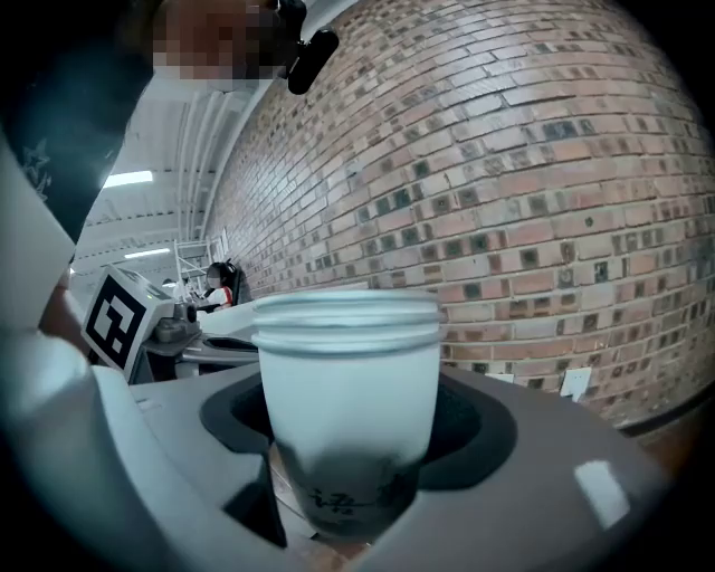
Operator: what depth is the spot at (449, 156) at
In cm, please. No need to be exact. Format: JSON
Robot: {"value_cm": 34}
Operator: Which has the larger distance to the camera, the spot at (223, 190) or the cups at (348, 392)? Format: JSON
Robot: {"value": "spot at (223, 190)"}
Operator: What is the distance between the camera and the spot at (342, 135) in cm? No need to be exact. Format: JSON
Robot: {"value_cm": 50}
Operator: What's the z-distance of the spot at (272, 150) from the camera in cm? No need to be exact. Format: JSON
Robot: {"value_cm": 78}
